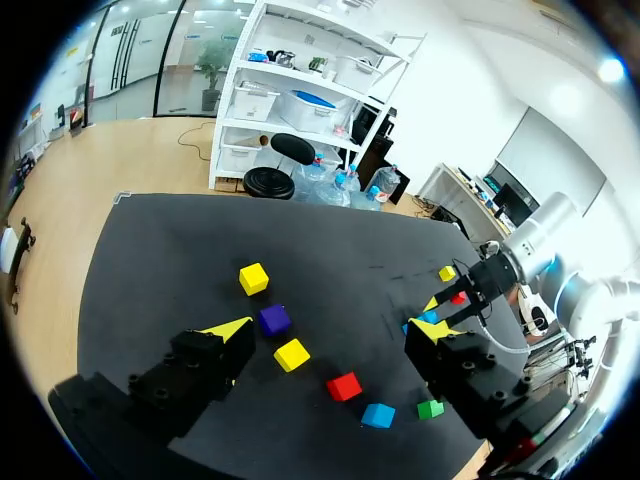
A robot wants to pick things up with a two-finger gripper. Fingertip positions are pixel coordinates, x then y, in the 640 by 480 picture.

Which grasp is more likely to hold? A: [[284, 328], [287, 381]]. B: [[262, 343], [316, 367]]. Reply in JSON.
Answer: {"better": "B", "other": "blocked"}

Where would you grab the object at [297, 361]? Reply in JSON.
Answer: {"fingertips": [[273, 368], [304, 346]]}

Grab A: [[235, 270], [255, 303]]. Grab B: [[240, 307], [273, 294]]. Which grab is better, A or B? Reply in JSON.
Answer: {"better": "A", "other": "misses"}

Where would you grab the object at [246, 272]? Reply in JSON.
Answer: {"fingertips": [[242, 264], [264, 303]]}

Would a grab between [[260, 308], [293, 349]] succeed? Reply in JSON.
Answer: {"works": false, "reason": "blocked"}

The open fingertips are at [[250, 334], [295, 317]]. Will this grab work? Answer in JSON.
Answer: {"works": true}

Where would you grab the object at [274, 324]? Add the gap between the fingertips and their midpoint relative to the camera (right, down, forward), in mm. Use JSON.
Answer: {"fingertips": [[248, 332], [295, 316]], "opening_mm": 72, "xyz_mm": [-76, 107, 259]}

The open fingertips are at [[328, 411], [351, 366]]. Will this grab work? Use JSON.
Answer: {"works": true}

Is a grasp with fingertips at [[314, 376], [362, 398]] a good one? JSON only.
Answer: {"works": true}

